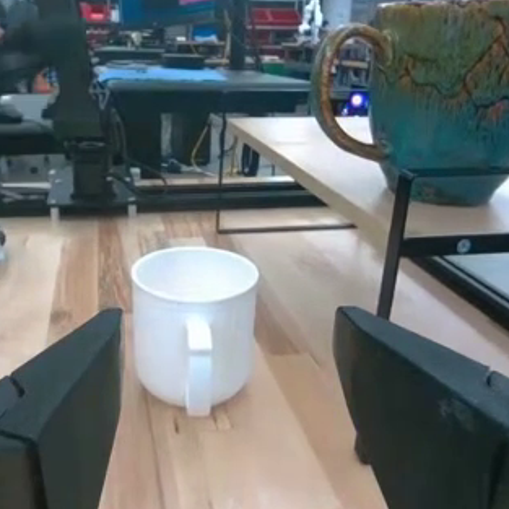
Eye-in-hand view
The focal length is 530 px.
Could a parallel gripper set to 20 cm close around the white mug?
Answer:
Yes
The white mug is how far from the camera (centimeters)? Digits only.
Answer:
39.7
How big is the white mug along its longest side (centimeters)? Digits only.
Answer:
12.2
